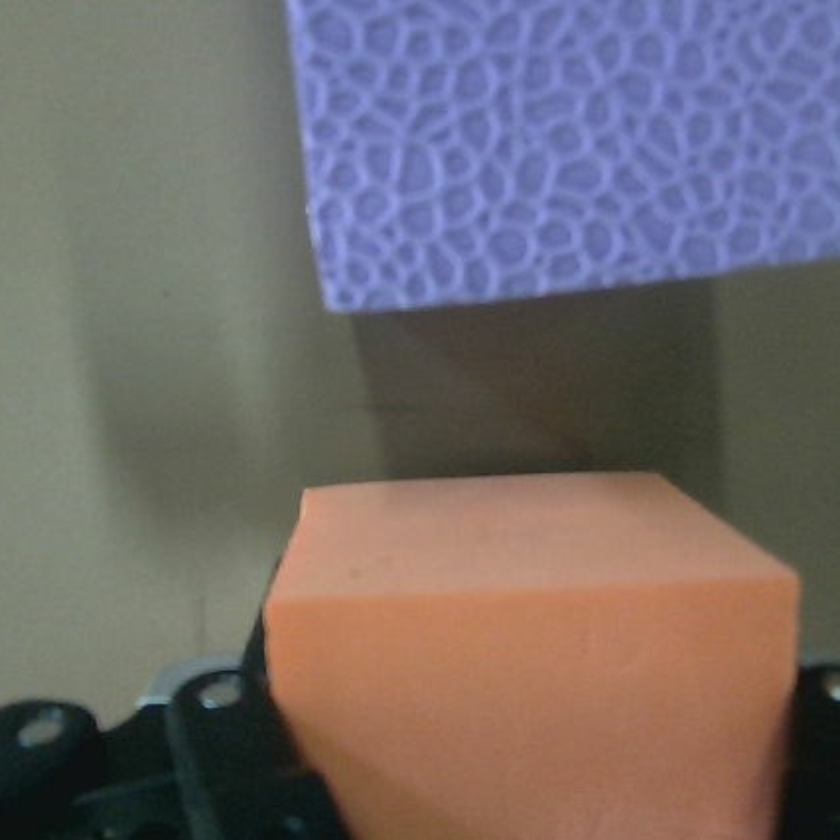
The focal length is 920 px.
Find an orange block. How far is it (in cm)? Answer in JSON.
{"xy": [541, 663], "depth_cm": 10.9}
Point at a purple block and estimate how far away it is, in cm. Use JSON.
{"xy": [559, 97], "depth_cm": 9.5}
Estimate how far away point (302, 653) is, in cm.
10.6
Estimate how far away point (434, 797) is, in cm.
11.1
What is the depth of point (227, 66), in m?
0.155
